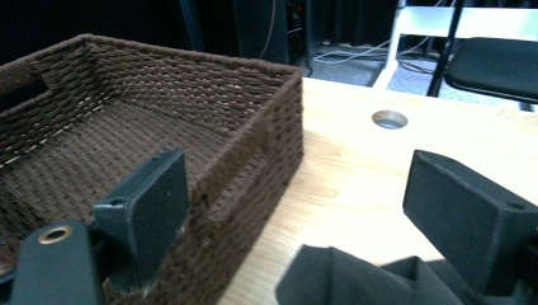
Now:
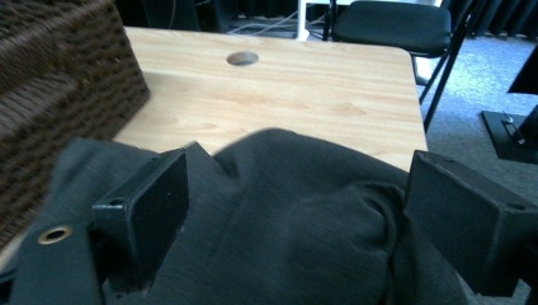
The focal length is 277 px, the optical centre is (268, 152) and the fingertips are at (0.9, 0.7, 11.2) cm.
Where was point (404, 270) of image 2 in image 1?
out of view
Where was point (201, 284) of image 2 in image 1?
out of view
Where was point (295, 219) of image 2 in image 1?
out of view
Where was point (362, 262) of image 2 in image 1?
out of view
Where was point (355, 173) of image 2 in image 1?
out of view
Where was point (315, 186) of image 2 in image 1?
out of view
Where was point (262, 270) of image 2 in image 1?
out of view
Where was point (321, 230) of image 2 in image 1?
out of view
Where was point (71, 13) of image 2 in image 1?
[277, 92]
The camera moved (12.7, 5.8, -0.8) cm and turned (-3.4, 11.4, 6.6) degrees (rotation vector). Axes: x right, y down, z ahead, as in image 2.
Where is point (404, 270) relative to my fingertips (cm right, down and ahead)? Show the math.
In image 1: out of view, so can't triangulate
Depth: about 13.1 cm
Right of the camera = (x - centre x) * depth / focal length = (404 - 268) * 13.1 / 277 = 6.4 cm
Down from the camera = (y - centre y) * depth / focal length = (270 - 152) * 13.1 / 277 = 5.6 cm
Offset = (right, down, depth) - fingertips = (6.4, 5.6, 13.1) - (0.9, 0.7, 11.2) = (5.5, 4.9, 1.9) cm
Between the fingers? no
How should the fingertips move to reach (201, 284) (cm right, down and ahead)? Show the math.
In image 1: out of view, so can't triangulate
Depth: about 15.3 cm
Right of the camera = (x - centre x) * depth / focal length = (201 - 268) * 15.3 / 277 = -3.7 cm
Down from the camera = (y - centre y) * depth / focal length = (284 - 152) * 15.3 / 277 = 7.3 cm
Offset = (right, down, depth) - fingertips = (-3.7, 7.3, 15.3) - (0.9, 0.7, 11.2) = (-4.6, 6.6, 4.1) cm
Between the fingers? no
